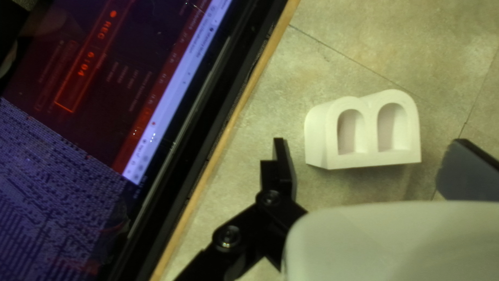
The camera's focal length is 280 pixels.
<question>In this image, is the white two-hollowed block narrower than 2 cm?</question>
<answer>No</answer>
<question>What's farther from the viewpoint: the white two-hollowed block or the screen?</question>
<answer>The screen</answer>
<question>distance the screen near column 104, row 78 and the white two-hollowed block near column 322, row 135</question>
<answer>17 cm</answer>
